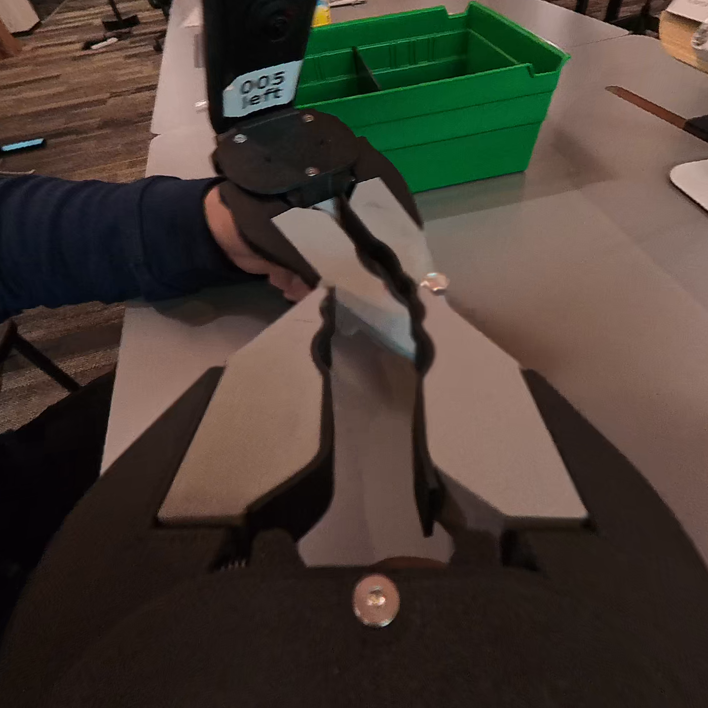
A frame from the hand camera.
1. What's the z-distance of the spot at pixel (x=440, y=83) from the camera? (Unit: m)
Approx. 0.289 m.
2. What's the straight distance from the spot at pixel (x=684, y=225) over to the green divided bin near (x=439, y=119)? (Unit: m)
Approx. 0.221 m.
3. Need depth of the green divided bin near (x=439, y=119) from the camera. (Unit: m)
Approx. 0.315 m.
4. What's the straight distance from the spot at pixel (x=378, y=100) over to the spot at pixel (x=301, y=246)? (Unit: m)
Approx. 0.188 m.
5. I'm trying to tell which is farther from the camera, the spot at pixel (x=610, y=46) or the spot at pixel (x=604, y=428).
The spot at pixel (x=610, y=46).
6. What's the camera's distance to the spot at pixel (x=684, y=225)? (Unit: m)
Approx. 0.307 m.
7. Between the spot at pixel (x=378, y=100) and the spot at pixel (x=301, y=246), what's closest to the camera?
The spot at pixel (x=301, y=246).
